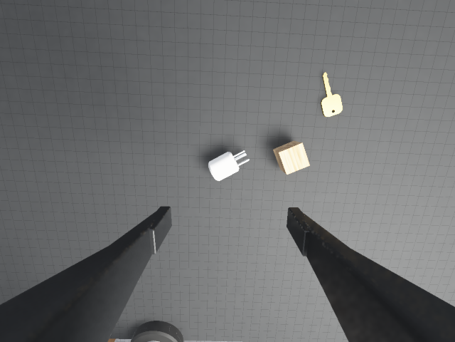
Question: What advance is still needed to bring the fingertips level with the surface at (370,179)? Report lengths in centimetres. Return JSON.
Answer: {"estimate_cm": 15.0}

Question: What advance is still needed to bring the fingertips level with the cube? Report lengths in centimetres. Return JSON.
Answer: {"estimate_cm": 11.7}

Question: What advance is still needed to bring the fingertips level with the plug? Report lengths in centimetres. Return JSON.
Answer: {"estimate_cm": 11.7}

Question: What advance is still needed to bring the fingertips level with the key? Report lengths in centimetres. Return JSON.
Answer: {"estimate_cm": 14.4}

